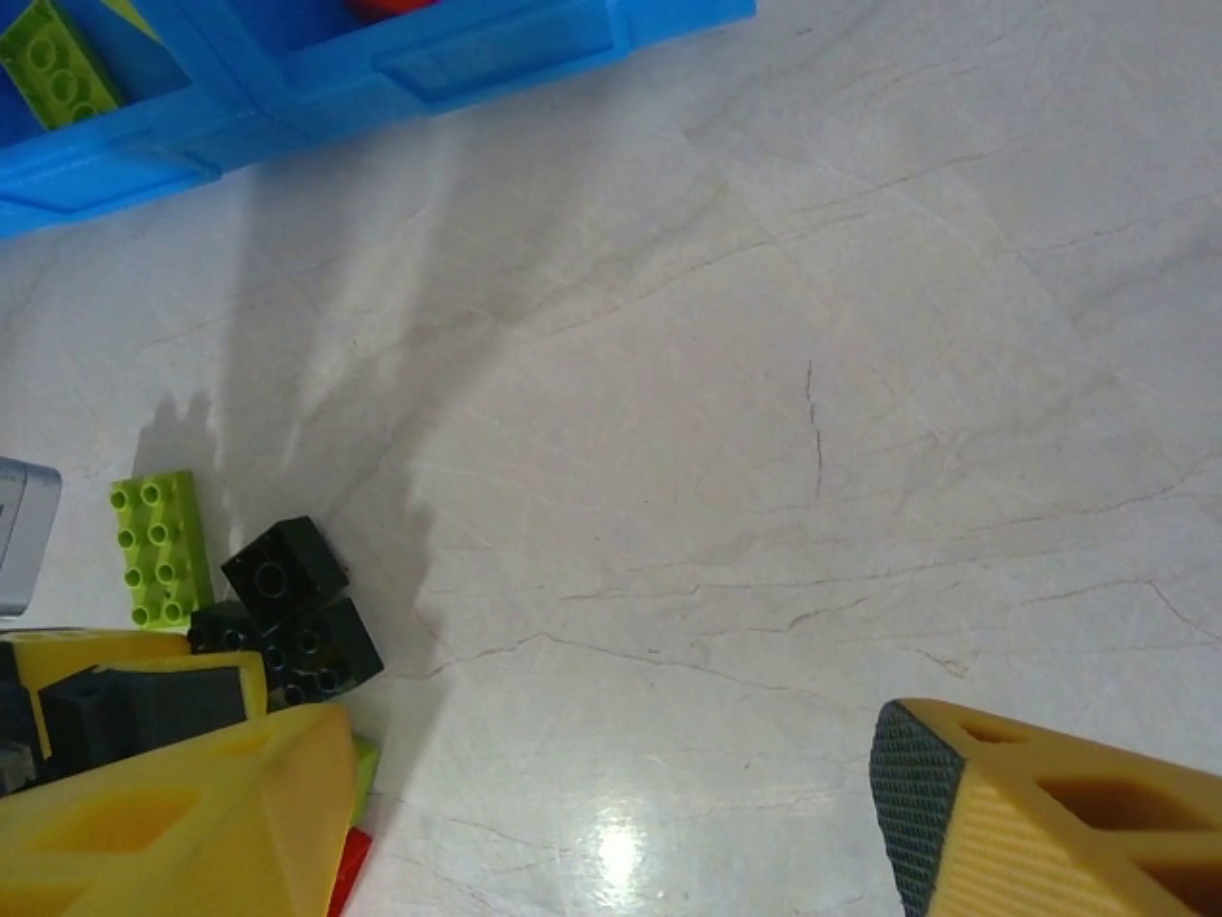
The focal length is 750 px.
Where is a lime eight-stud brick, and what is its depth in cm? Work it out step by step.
Pixel: (167, 577)
Edge pixels: (148, 478), (176, 624)
Apparent span = √((176 − 148)² + (624 − 478)²) = 149 px
True span ≈ 6.0 cm
Depth = focal length × true span / apparent span = 750 × 6.0 / 149 = 30.2 cm
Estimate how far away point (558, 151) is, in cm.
26.7
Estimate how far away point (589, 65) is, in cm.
24.2
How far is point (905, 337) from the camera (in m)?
0.246
